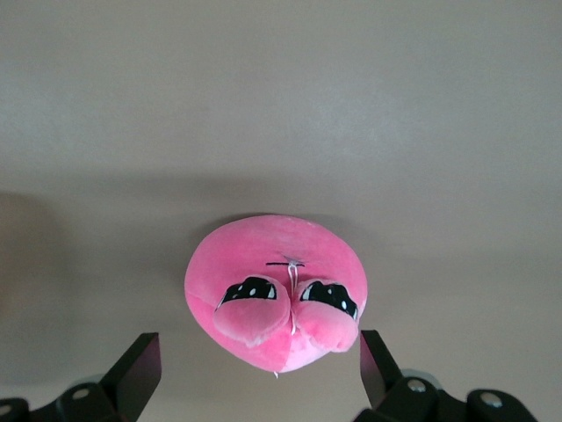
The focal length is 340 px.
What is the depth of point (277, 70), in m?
0.38
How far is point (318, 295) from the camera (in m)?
0.26
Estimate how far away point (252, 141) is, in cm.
39.6
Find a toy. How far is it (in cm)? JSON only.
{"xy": [276, 286], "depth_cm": 26.2}
